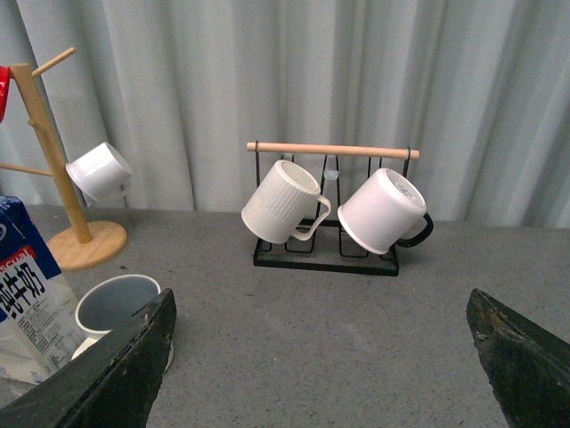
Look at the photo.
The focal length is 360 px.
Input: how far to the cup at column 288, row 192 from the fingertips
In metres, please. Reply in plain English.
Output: Distance from the fingertips to the cup at column 288, row 192: 0.374 meters.
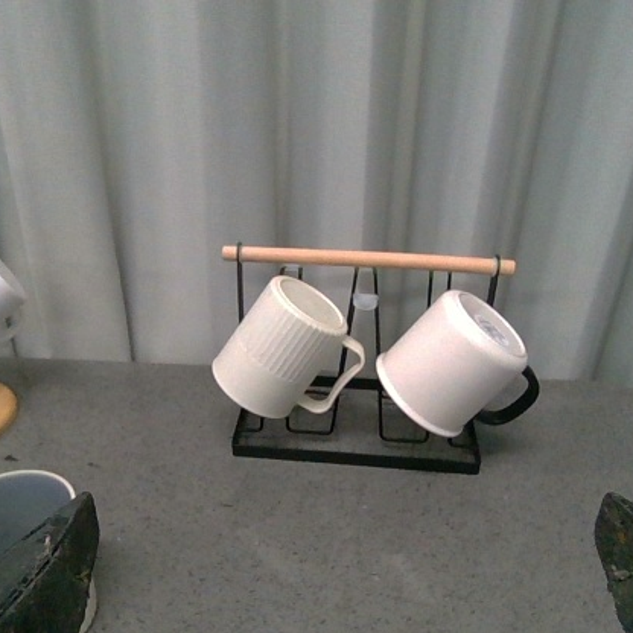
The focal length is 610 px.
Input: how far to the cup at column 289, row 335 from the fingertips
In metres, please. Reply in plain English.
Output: Distance from the fingertips to the cup at column 289, row 335: 0.377 meters.
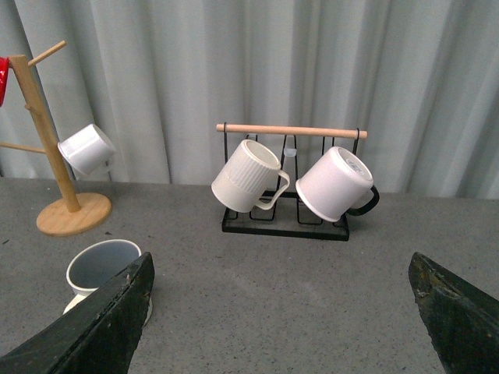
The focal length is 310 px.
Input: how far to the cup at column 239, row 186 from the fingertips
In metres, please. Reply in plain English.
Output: Distance from the fingertips to the cup at column 239, row 186: 0.388 meters.
